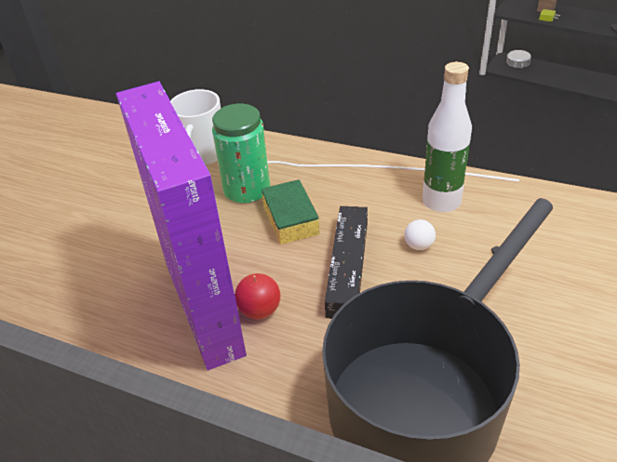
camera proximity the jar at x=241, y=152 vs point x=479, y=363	point x=479, y=363
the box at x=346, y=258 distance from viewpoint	88.7 centimeters
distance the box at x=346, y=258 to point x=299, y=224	10.2 centimeters
